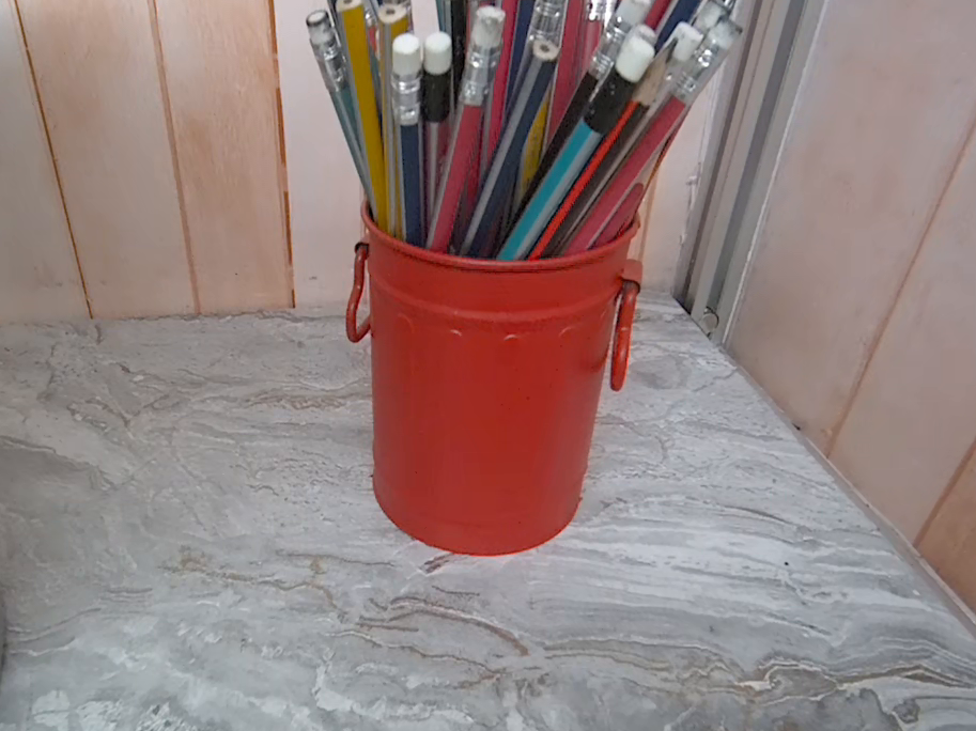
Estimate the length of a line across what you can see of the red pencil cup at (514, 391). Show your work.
Real size ≈ 8.6 cm
Edge pixels: (372, 391), (602, 392)
Size in the image = √((602 − 372)² + (392 − 391)²) = 230 px
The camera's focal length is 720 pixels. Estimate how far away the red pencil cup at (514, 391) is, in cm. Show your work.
Distance from the camera = focal length × real size / size in the image = 720 × 8.6 / 230 = 26.9 cm
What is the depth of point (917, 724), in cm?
23.6
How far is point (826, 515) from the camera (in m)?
0.32
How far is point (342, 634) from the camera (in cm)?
26.3
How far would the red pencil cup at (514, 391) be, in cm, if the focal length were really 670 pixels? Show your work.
Distance from the camera = focal length × real size / size in the image = 670 × 8.6 / 230 = 25.1 cm
